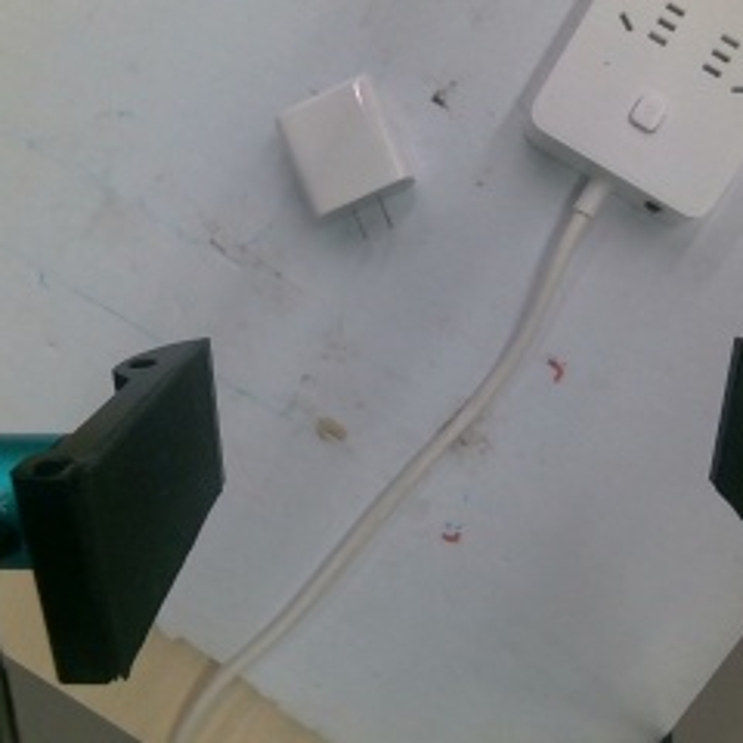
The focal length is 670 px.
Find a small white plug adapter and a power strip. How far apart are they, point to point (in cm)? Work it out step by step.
Small white plug adapter: at (348, 159), depth ≈ 28.9 cm
Power strip: at (667, 85), depth ≈ 27.0 cm
Offset across the image ≈ 13.3 cm
Depth offset = 28.9 - 27.0 = 1.9 cm
Distance = √(offset across the image² + depth offset²) = √(13.3² + 1.9²) = 13.4 cm
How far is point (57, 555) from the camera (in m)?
0.07
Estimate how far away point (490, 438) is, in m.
0.33
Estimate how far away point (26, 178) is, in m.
0.34
